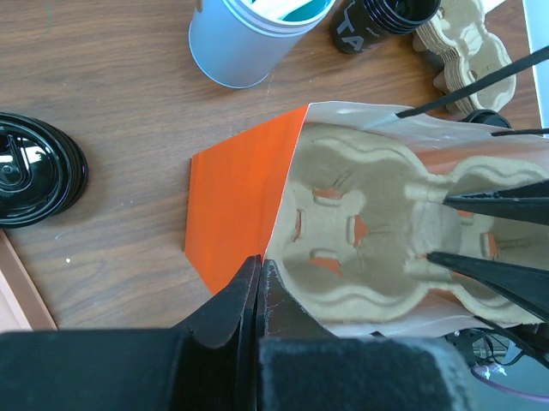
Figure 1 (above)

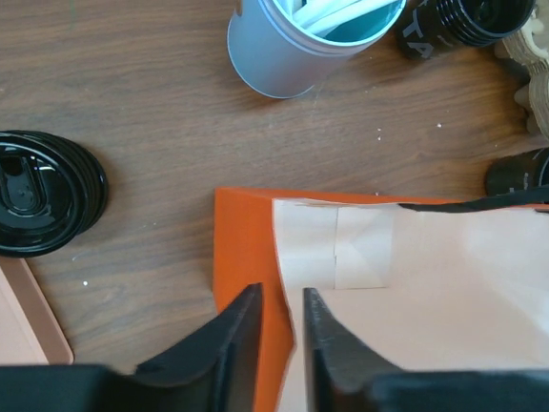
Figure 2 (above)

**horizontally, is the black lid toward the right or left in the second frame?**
left

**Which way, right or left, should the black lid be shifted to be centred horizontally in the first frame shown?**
right

